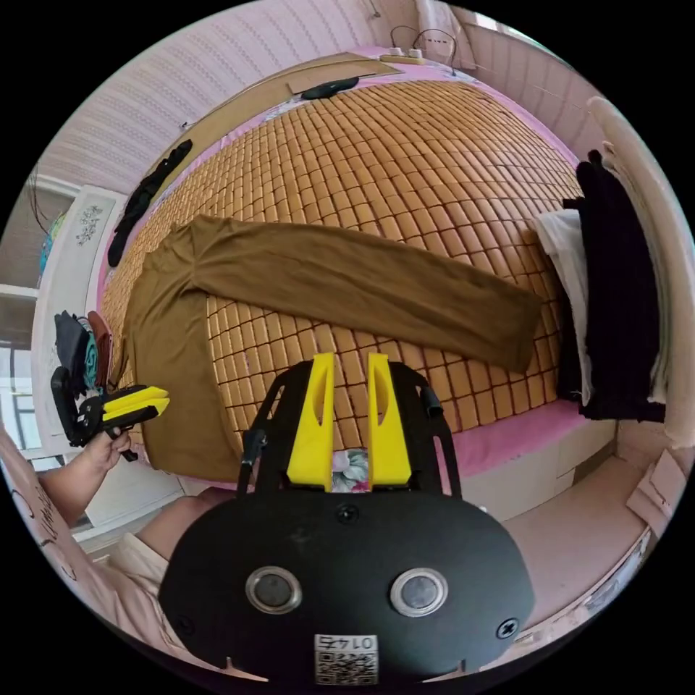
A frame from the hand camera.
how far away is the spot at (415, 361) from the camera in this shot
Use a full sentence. The spot at (415, 361) appears at a camera distance of 225 millimetres.
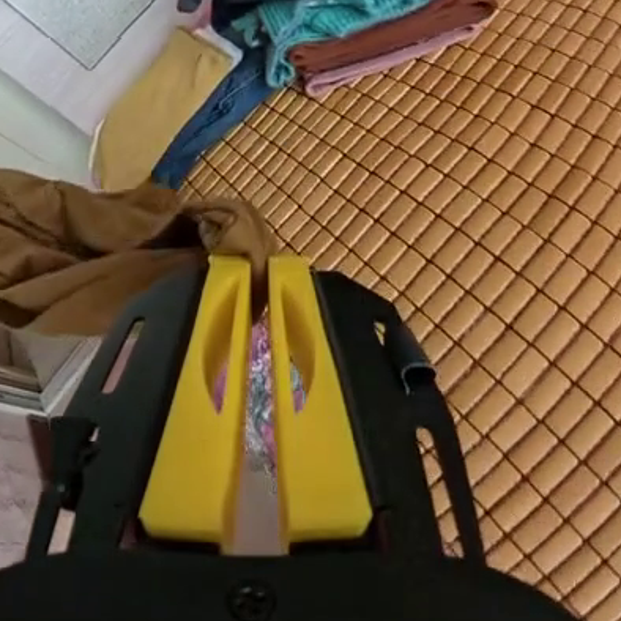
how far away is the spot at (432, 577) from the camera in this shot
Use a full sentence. The spot at (432, 577) appears at a camera distance of 52 millimetres.
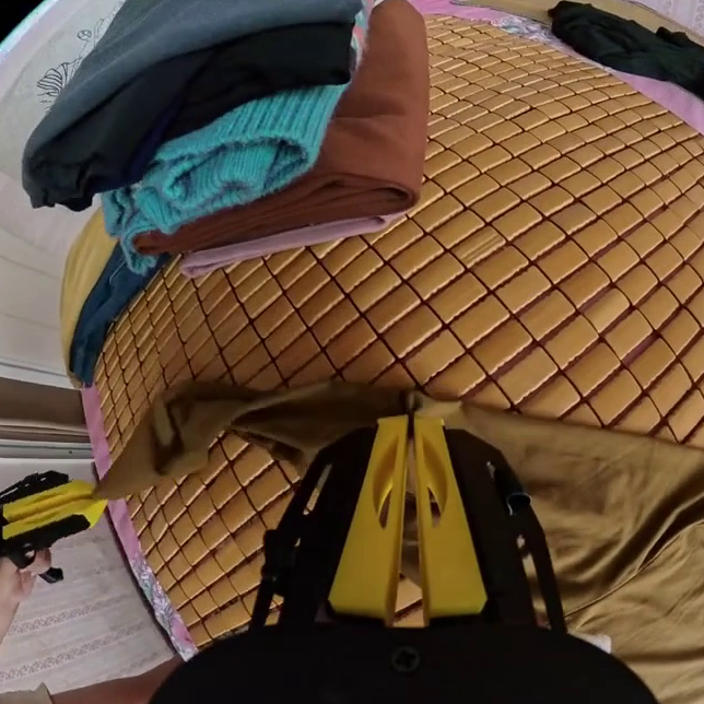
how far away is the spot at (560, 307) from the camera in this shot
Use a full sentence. The spot at (560, 307) appears at a camera distance of 190 millimetres.
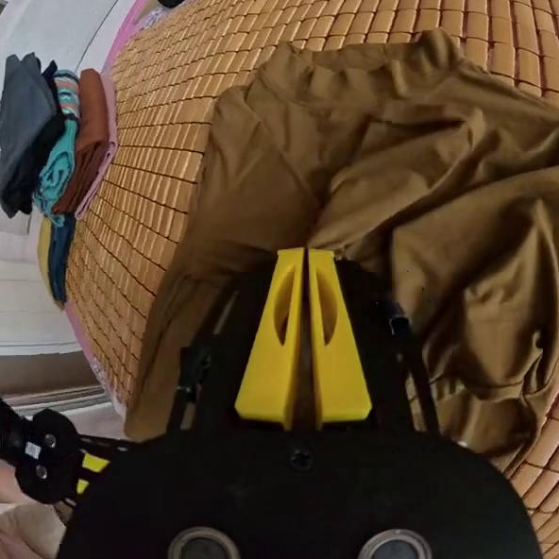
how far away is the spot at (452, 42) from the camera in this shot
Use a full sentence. The spot at (452, 42) appears at a camera distance of 140 millimetres.
